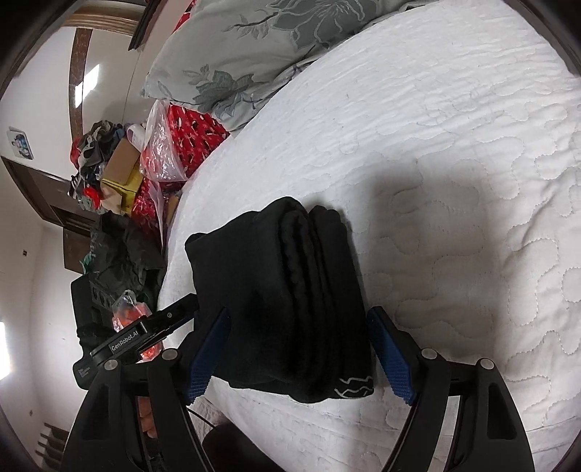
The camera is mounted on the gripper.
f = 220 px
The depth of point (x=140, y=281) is 58.7 cm.
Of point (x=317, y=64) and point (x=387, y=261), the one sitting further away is point (x=317, y=64).
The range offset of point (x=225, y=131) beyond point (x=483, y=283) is 48.7 cm.
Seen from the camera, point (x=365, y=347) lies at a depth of 10.7 cm.
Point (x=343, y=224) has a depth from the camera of 13.6 cm.
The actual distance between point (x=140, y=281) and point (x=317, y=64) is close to 73.3 cm.
